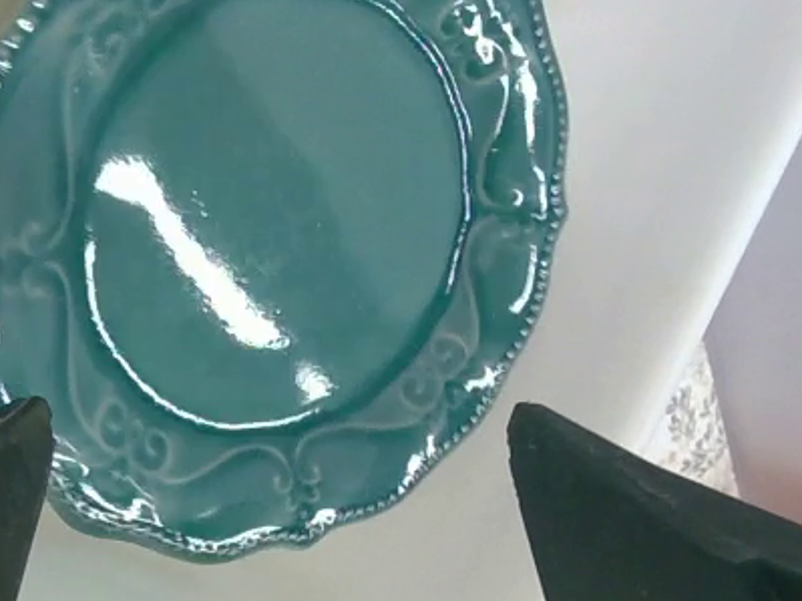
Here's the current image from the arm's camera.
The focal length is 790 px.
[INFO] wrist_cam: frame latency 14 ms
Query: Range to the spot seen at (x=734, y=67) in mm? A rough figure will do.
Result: 296 mm
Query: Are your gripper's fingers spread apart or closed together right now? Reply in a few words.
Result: Open, fingers spread apart
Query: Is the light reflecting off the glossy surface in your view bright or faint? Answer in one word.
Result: Bright
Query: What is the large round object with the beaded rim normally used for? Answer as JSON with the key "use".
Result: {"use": "serving or eating food"}
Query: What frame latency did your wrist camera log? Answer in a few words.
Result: 14 ms
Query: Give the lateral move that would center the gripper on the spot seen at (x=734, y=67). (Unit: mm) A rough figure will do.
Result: 170 mm right
